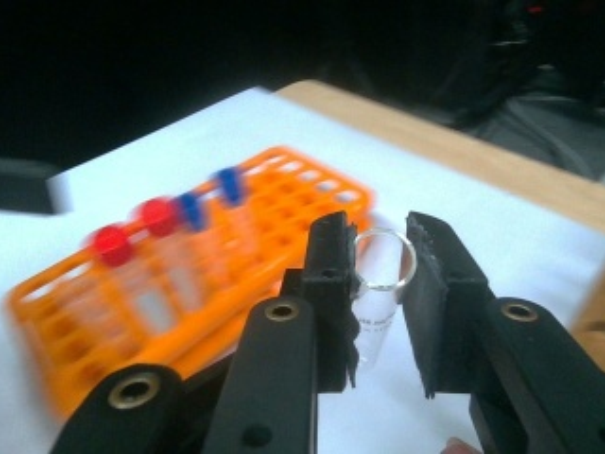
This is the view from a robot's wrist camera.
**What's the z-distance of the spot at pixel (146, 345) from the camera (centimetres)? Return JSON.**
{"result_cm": 24.3}

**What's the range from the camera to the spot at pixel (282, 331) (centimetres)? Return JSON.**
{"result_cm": 6.3}

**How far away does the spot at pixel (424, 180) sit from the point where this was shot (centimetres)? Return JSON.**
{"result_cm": 40.1}

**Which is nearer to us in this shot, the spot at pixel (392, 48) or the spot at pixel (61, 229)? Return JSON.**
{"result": "spot at pixel (61, 229)"}

